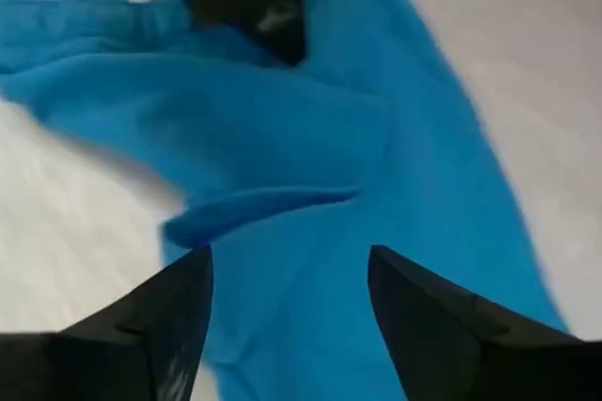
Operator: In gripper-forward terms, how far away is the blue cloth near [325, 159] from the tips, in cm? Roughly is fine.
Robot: I'd say 10 cm.
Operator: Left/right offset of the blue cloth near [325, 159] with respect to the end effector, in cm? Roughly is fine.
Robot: Estimate: 3 cm right.
